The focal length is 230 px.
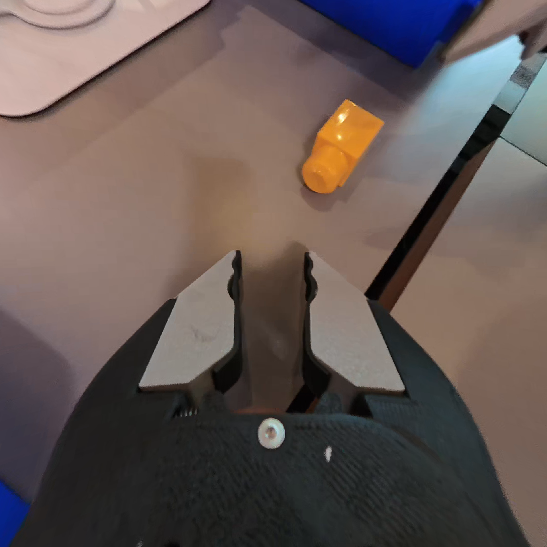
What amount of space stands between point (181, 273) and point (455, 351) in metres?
0.19

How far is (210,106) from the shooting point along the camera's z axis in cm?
18.8

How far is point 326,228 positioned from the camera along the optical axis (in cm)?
16.8

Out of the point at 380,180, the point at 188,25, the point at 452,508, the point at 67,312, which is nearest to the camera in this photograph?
the point at 452,508

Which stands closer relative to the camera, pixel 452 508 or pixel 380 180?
pixel 452 508

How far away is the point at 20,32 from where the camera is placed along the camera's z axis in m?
0.19

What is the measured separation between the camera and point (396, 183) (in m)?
0.18

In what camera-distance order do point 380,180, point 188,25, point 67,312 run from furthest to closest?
point 188,25 → point 380,180 → point 67,312

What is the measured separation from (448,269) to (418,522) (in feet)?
0.56

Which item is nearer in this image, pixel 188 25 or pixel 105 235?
pixel 105 235

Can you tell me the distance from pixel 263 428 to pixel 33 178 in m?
0.22

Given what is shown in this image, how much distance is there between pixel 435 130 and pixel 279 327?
0.22m

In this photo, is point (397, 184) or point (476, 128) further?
point (476, 128)

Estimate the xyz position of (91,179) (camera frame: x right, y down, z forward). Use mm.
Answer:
(-129, -67, 163)

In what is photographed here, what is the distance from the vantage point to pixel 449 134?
7.85 inches

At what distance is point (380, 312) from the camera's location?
87mm

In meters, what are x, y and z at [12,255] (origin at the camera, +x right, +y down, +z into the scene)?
(-0.165, -0.011, 0.145)

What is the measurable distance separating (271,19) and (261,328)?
288 mm

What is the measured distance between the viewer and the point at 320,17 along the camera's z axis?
0.23 metres

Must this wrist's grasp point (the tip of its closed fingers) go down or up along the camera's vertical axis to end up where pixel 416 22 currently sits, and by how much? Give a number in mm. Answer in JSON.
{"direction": "up", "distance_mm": 193}

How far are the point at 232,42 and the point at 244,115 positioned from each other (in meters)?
0.08

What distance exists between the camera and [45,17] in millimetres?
187

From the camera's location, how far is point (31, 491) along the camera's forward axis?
0.381 ft

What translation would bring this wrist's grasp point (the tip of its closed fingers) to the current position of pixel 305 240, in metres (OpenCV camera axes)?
(0.024, -0.009, 0.012)

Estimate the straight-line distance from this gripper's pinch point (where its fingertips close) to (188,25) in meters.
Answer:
0.23

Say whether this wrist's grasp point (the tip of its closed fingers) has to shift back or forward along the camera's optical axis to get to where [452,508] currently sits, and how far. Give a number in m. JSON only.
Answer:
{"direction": "back", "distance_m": 0.112}

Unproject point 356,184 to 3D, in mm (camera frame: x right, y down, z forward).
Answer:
(65, -70, 179)
